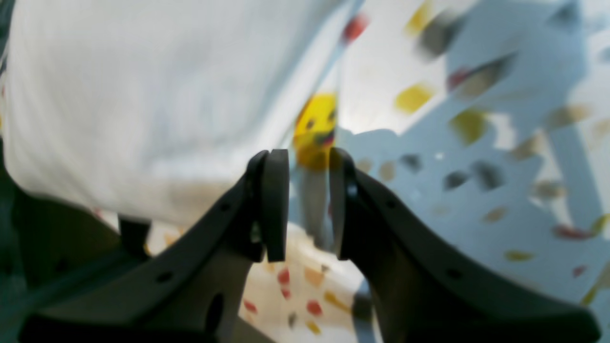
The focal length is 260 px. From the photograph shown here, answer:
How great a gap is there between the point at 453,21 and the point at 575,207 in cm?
8.0

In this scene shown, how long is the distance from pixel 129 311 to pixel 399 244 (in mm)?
59

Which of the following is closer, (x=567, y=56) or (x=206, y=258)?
(x=206, y=258)

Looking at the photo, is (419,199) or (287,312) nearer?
(419,199)

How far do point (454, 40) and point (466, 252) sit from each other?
85 mm

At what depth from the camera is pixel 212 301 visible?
2.74 inches

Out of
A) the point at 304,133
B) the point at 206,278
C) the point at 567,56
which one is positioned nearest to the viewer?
the point at 206,278

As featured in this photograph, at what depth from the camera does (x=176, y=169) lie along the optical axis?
0.158 meters

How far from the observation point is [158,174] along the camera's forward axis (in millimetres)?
163

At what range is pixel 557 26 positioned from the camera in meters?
0.084

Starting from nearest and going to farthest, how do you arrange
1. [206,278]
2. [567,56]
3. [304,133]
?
[206,278] < [567,56] < [304,133]

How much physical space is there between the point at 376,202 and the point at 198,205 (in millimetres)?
119

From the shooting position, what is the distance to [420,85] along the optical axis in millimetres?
103

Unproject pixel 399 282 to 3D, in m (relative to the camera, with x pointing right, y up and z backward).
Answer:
(0.024, -0.028, -0.067)

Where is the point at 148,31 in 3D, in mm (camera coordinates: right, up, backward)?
(-89, 79, -146)

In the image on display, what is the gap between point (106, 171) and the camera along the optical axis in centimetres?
17.9

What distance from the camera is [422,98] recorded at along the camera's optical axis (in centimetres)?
10.4

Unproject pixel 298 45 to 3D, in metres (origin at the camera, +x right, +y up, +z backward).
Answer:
(-0.004, 0.057, -0.118)

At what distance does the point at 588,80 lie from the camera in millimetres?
84

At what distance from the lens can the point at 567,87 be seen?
0.283ft

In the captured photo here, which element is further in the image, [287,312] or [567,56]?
[287,312]

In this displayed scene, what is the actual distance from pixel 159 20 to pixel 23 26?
13.1 cm

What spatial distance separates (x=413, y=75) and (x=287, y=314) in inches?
5.60
